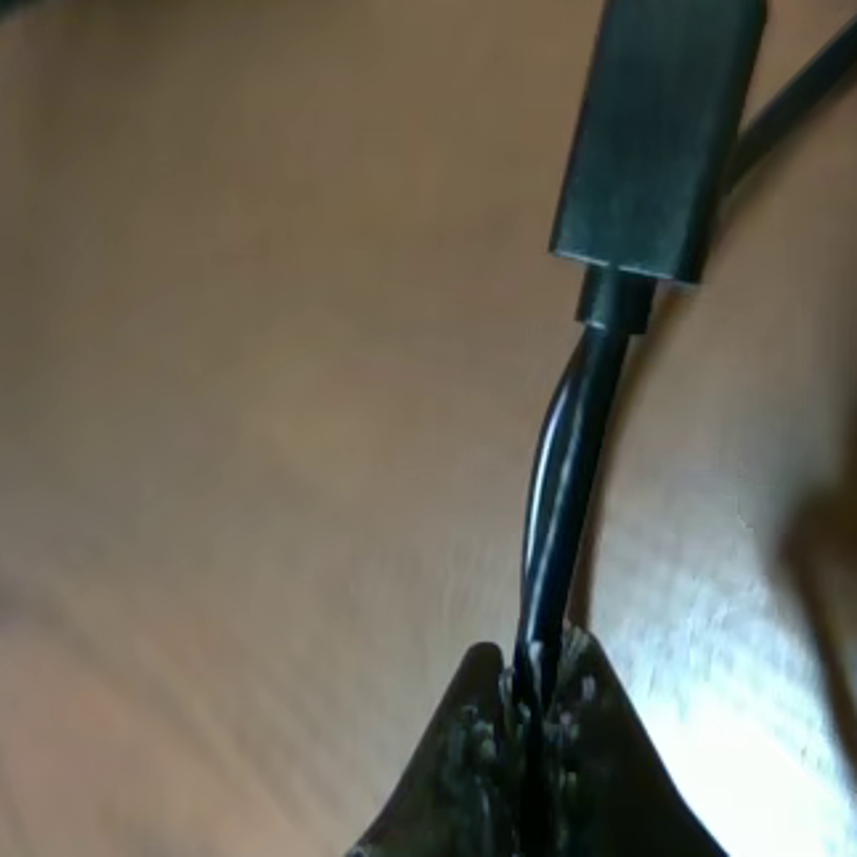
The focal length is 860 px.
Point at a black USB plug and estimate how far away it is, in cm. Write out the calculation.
Pixel: (688, 3)
Endpoints: (586, 83), (739, 118)
Apparent size = sqrt((739 - 586)^2 + (118 - 83)^2) = 157 px
Real size: about 1.4 cm
Depth = focal length * real size / apparent size = 860 * 1.4 / 157 = 7.7 cm
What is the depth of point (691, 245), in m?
0.079
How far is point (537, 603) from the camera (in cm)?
8.7
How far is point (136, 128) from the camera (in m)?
0.215
